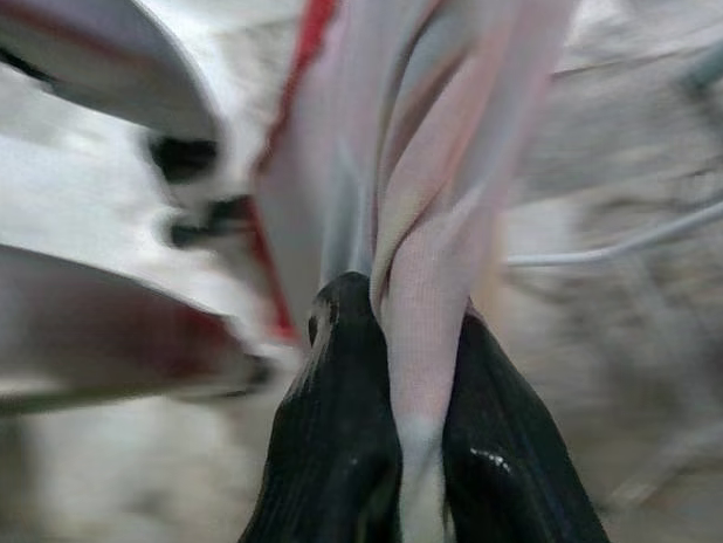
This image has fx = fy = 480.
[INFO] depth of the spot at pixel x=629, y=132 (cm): 104
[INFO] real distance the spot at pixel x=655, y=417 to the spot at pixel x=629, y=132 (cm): 60
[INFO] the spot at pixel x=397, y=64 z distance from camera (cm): 7
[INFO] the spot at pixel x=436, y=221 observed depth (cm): 7
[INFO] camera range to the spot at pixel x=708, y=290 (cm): 97
